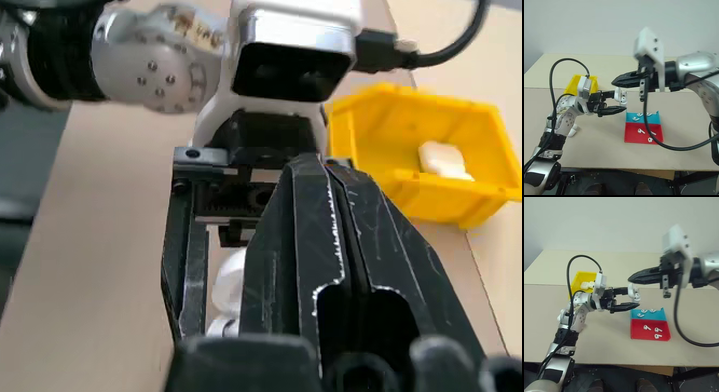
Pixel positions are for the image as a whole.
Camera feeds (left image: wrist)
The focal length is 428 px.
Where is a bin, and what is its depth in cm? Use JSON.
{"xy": [385, 141], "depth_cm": 45.5}
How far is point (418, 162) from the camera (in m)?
0.469
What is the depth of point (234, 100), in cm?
17.5
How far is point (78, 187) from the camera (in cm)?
35.2
